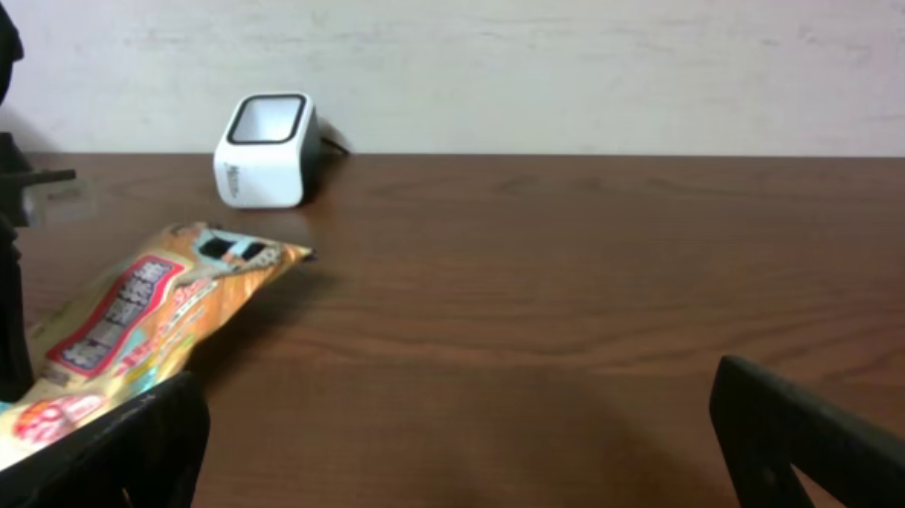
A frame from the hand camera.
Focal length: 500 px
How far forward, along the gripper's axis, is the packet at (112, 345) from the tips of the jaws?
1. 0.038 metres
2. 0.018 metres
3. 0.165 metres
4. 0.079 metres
3
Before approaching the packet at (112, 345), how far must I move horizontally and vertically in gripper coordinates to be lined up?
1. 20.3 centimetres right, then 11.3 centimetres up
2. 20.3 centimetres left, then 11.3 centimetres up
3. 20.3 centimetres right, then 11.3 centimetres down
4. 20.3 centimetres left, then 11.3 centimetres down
4
